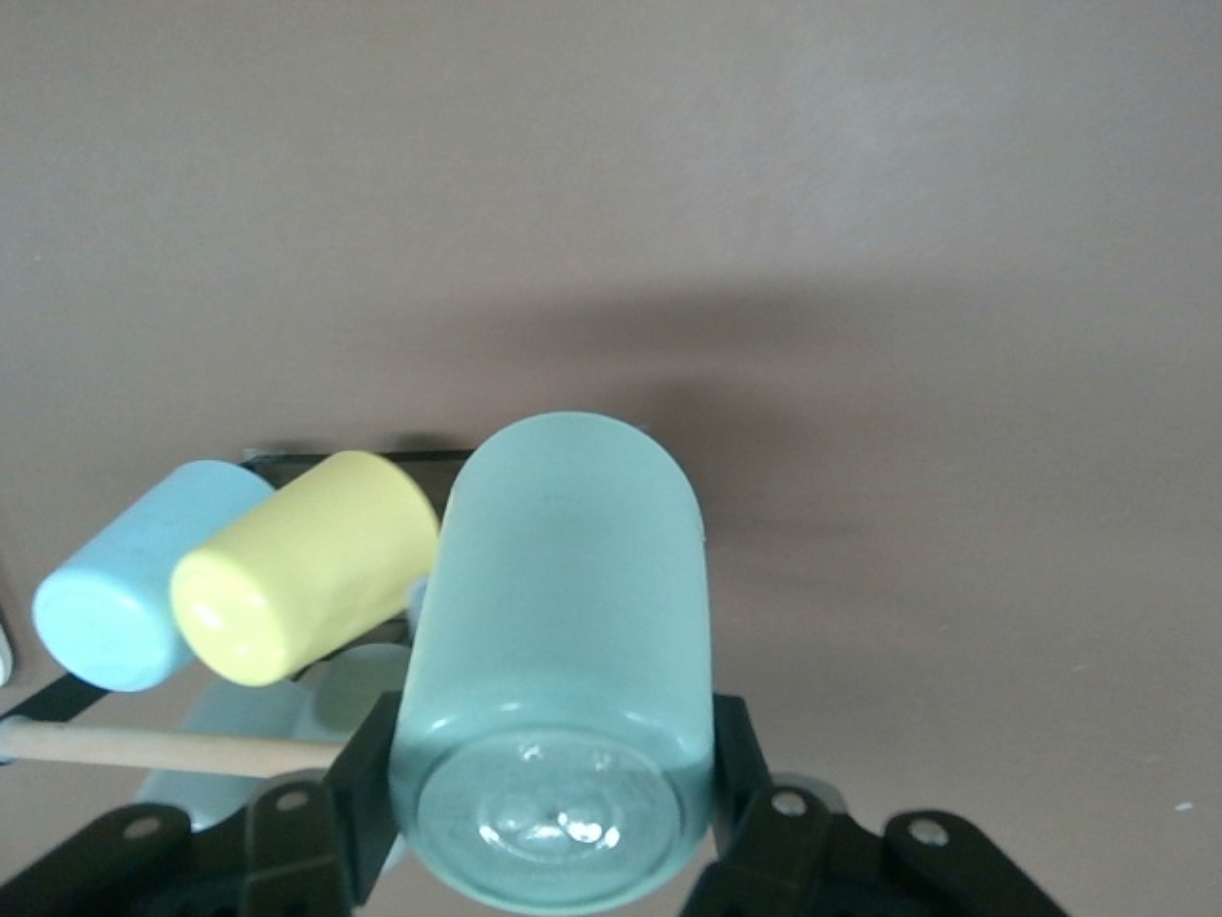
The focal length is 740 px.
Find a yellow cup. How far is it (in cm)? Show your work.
Pixel: (319, 562)
Endpoints: (262, 503), (352, 638)
Apparent span = √((352 − 262)² + (638 − 503)²) = 162 px
True span ≈ 6.6 cm
Depth = focal length × true span ÷ apparent span = 740 × 6.6 ÷ 162 = 30.1 cm
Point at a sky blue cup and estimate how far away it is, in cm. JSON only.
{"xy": [554, 746], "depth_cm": 11.4}
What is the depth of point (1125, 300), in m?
0.318
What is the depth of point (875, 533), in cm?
37.4
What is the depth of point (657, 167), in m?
0.338
